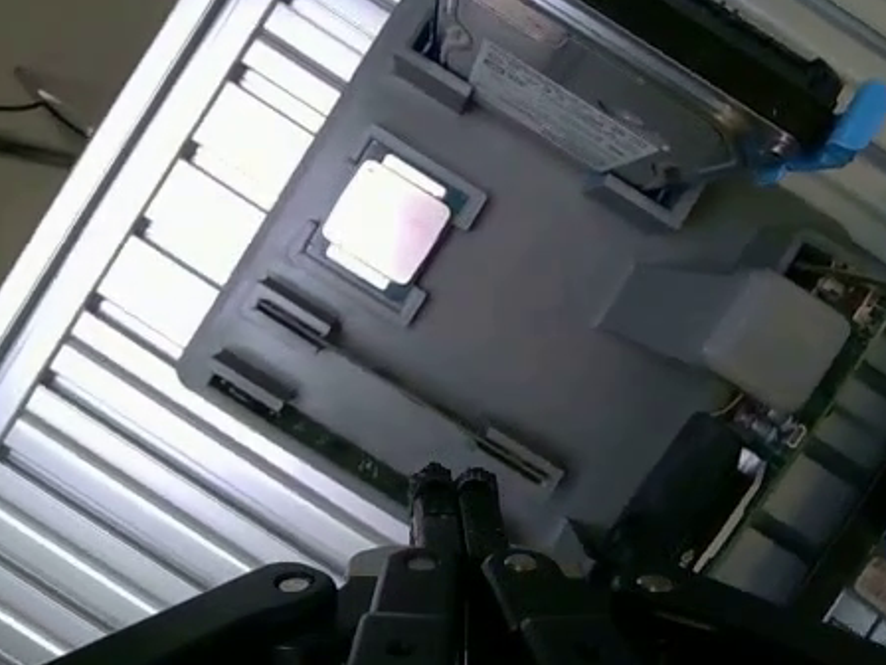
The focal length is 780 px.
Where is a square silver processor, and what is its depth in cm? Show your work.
Position in the image: (390, 216)
Edges: (354, 273), (418, 171)
Size in the image = sqrt((418 - 354)^2 + (273 - 171)^2) = 120 px
Physical size ≈ 4.9 cm
Depth = focal length * physical size / size in the image = 780 * 4.9 / 120 = 31.9 cm
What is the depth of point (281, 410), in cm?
31.8
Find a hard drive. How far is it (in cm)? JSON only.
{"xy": [637, 76], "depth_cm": 18.8}
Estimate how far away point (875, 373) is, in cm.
33.1
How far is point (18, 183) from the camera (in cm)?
110.0
